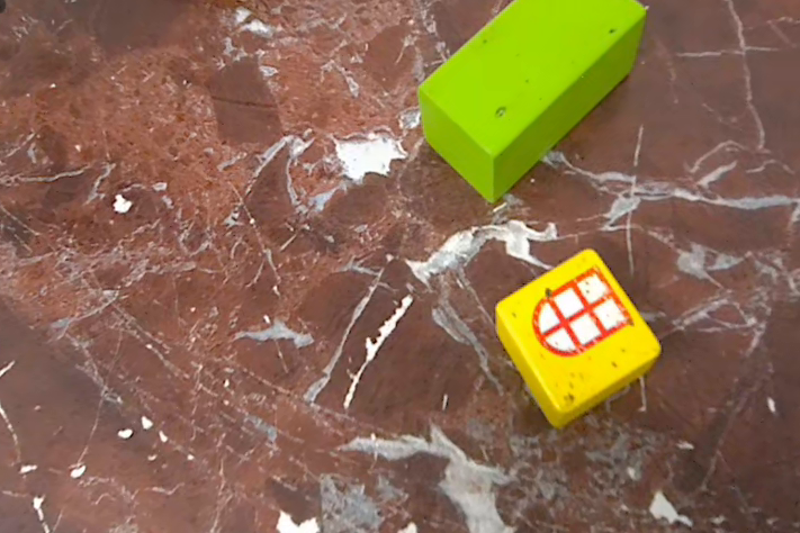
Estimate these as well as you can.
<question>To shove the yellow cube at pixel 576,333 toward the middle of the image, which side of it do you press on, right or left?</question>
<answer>right</answer>
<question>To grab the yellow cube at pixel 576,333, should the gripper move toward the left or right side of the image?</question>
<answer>right</answer>
